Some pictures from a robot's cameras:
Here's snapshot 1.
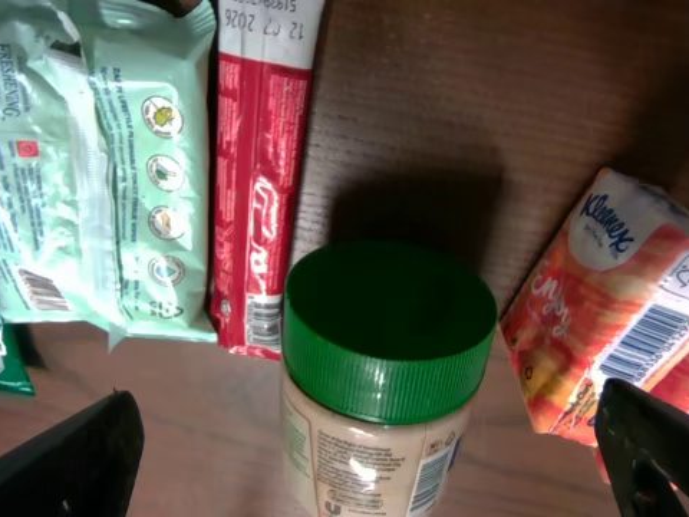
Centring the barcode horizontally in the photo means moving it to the left.
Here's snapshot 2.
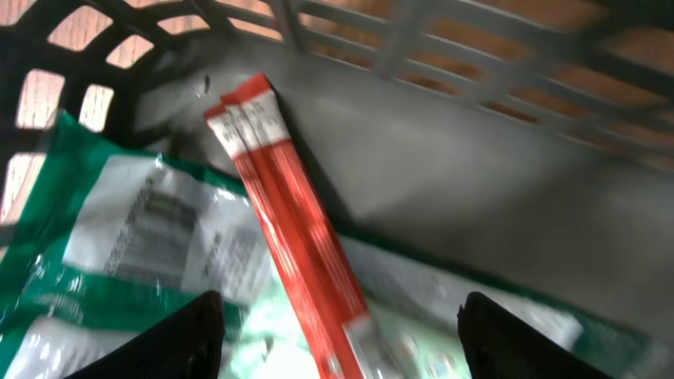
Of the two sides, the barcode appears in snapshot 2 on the left.
